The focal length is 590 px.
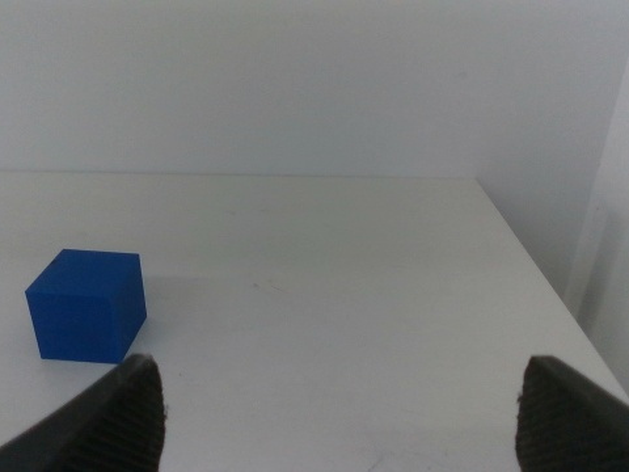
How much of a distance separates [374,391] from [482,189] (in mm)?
350

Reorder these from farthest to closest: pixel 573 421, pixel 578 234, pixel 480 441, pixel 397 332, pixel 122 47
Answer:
pixel 578 234 > pixel 122 47 > pixel 397 332 > pixel 480 441 > pixel 573 421

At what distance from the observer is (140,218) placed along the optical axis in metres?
0.547

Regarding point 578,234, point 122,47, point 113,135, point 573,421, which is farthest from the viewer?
point 578,234

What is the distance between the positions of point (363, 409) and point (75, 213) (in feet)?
1.148

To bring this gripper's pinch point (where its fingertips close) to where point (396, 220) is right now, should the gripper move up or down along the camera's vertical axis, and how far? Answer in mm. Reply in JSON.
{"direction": "up", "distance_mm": 47}

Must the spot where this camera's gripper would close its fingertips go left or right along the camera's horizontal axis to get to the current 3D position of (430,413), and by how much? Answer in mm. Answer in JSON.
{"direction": "right", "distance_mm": 60}

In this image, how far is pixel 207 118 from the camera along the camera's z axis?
2.024 ft

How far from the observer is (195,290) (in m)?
0.443

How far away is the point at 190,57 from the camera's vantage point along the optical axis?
1.927 feet

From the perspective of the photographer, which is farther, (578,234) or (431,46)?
(578,234)

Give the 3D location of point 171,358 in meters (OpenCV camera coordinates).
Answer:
(-0.090, 0.077, 0.372)

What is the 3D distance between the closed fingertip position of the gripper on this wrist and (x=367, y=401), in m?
0.235

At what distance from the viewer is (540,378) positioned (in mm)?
108

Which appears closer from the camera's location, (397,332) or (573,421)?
(573,421)

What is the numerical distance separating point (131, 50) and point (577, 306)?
0.573 m

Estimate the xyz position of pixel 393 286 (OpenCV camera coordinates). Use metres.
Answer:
(0.061, 0.039, 0.456)

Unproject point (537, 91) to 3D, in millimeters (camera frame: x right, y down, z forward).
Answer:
(230, -149, 618)

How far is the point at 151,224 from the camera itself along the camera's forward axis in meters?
0.536

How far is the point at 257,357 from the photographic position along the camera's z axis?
37.6cm

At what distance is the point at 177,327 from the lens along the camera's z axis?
402 mm

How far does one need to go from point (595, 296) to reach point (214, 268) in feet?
1.470

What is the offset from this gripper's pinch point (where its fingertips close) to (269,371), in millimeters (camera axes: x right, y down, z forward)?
(-33, 51, 246)

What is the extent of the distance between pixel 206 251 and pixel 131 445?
402 millimetres

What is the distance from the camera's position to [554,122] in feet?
2.080

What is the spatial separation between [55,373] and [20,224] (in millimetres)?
221

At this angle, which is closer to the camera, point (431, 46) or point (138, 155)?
point (431, 46)
